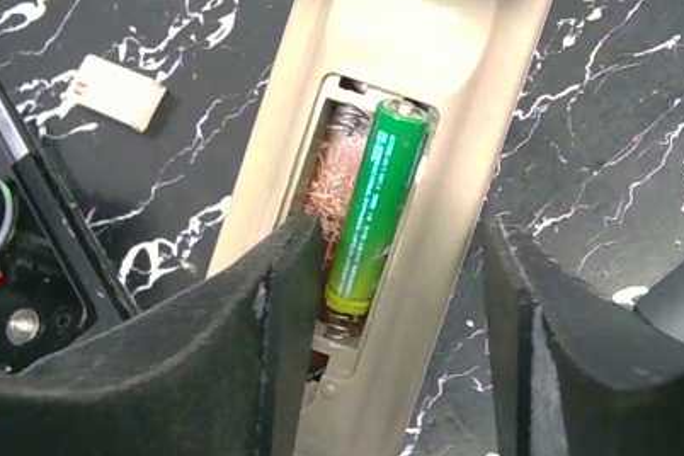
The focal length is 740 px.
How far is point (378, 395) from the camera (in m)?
0.143
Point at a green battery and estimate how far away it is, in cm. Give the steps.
Position in the image: (402, 125)
Opposite edges: (346, 316), (406, 103)
Span in the image = sqrt((406 - 346)^2 + (316 - 103)^2) = 221 px
True span: about 4.2 cm
Depth = focal length * true span / span in the image = 740 * 4.2 / 221 = 14.1 cm
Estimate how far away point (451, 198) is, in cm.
14.1
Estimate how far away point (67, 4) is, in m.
0.503
